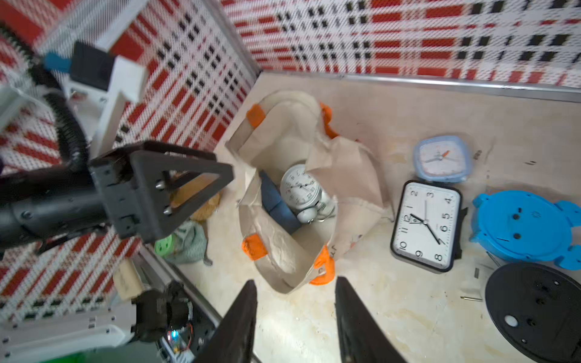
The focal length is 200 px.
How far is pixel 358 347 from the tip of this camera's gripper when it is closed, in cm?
3.4

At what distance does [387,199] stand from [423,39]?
373 millimetres

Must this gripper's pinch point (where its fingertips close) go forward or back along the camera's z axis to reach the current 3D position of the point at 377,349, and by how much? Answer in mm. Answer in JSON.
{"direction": "back", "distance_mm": 35}

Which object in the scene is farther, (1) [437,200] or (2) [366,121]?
(2) [366,121]

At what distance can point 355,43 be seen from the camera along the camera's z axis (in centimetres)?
57.5

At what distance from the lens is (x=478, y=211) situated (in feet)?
1.174

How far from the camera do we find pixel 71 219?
164 mm

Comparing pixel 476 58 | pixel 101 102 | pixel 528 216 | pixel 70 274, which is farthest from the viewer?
pixel 70 274

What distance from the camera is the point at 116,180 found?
0.504 feet

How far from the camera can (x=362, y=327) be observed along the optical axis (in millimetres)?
69

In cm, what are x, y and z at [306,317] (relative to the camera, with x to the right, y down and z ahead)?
(3.1, 27.0, 42.4)

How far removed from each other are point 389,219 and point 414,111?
0.271 meters

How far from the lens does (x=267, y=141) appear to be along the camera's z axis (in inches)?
17.06

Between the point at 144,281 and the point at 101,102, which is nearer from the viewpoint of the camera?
the point at 101,102

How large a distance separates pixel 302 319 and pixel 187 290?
0.338m

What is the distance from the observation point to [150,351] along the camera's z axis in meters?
0.512

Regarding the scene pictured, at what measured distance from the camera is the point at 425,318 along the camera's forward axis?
354 mm

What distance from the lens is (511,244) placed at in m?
0.325

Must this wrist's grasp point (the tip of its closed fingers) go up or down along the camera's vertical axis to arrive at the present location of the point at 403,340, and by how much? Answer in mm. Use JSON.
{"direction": "down", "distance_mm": 211}

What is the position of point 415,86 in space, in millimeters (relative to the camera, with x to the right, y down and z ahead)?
(336, -234, 554)

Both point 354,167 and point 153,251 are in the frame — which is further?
point 153,251

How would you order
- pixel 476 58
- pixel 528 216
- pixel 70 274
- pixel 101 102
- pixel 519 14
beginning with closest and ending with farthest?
1. pixel 101 102
2. pixel 528 216
3. pixel 519 14
4. pixel 476 58
5. pixel 70 274

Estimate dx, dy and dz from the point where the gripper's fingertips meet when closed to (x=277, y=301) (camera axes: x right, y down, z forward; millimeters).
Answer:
(-32, 207, 365)

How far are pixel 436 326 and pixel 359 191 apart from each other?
9.75 inches

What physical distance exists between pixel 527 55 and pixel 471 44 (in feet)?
0.342

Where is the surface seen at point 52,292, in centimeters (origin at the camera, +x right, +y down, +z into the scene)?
(-65.5, 29.1, 55.5)

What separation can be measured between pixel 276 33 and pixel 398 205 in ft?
2.007
